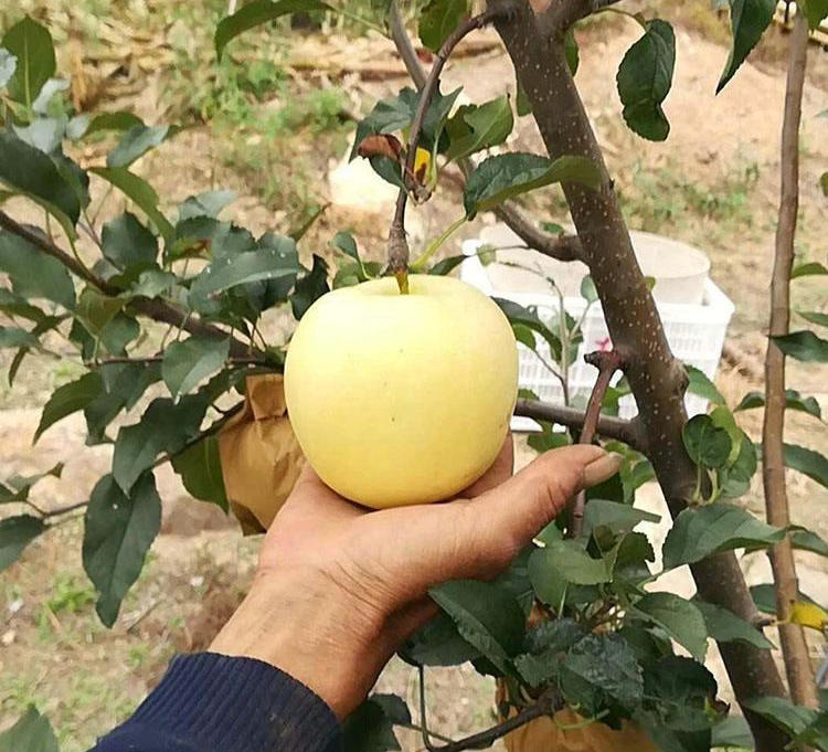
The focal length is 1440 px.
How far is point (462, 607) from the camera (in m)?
0.531
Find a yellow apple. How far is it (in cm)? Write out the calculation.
Position in the image: (402, 388)
Opposite edges: (307, 458), (501, 313)
Apparent size = √((501 - 307)² + (458 - 313)²) = 242 px
Physical size ≈ 9.1 cm
Depth = focal length · physical size / apparent size = 1440 · 9.1 / 242 = 54.1 cm
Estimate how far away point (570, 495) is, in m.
0.553
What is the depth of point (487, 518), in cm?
55.1
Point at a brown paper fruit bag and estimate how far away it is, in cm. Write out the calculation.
Position in the image: (259, 454)
Opposite edges: (254, 532), (266, 373)
Apparent size = √((266 - 254)² + (532 - 373)²) = 159 px
Physical size ≈ 7.7 cm
Depth = focal length · physical size / apparent size = 1440 · 7.7 / 159 = 69.7 cm
